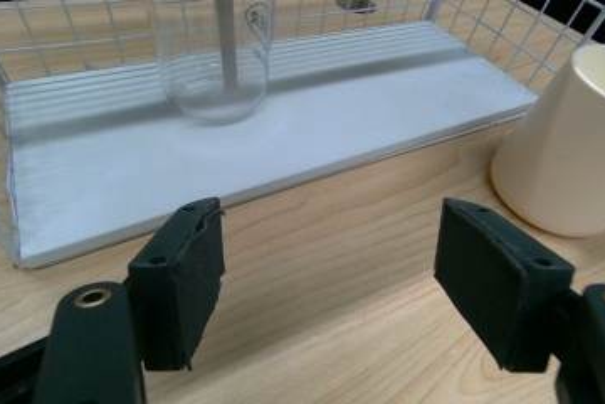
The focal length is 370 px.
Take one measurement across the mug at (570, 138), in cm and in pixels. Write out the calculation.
True span: about 10.9 cm
Endpoints: (570, 56), (570, 236)
Span in pixels = 236 - 56 = 180 px
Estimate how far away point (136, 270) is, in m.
0.063
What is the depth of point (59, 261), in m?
0.186
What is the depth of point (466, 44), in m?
0.366
